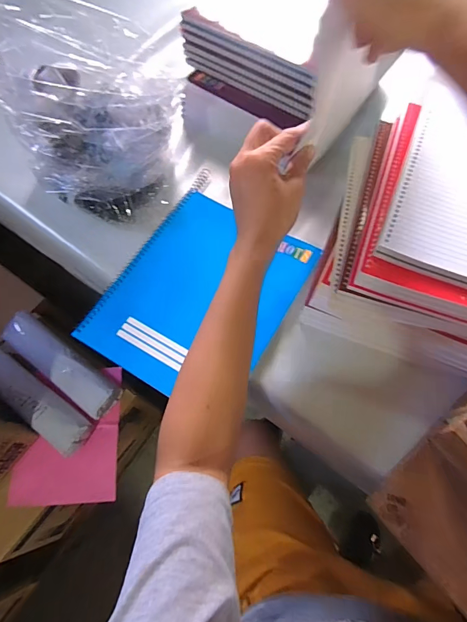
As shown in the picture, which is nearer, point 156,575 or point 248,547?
point 156,575

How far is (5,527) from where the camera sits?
738 mm

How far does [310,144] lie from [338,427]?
0.296 m

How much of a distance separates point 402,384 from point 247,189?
271 mm

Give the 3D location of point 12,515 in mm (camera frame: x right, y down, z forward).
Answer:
(-430, 397, 744)

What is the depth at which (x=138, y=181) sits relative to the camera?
1.585 ft

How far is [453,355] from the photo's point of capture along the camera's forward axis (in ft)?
1.338

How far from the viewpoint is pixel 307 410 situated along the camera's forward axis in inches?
16.85

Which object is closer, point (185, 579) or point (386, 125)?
point (185, 579)

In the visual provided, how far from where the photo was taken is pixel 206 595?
0.768 feet

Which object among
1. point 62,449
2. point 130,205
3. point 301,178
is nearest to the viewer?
point 301,178

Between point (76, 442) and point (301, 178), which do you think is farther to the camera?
point (76, 442)

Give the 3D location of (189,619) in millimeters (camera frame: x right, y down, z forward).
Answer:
(-25, 176, 218)

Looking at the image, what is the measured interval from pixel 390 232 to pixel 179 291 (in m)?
0.246

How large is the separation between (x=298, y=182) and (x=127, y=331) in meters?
0.250

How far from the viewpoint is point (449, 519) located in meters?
0.348

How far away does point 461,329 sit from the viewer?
381 mm

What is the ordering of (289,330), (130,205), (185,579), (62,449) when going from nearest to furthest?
(185,579) → (289,330) → (130,205) → (62,449)

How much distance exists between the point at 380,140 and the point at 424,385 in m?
0.292

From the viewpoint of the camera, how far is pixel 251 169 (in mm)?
324

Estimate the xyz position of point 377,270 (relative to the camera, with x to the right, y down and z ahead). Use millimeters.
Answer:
(140, -39, 371)

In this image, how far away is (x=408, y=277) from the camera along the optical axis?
0.366 metres

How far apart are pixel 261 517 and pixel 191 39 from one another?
667 mm
